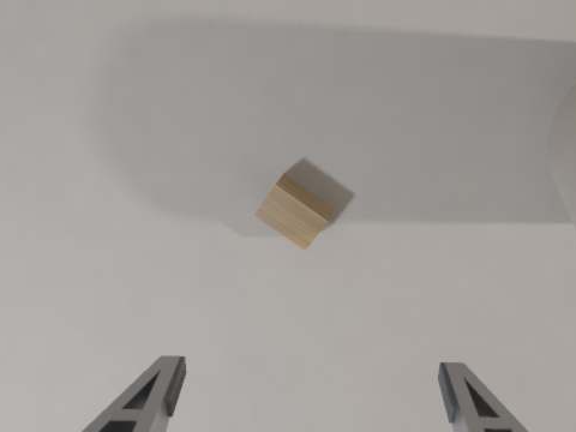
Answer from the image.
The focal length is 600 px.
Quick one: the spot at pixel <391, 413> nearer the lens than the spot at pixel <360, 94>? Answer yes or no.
No.
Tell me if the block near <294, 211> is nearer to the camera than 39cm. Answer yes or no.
Yes.
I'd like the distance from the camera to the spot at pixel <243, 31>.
Approx. 27.7cm.
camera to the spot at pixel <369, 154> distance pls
Approx. 28.6cm.
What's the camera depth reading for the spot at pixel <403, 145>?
Approx. 28.0cm.
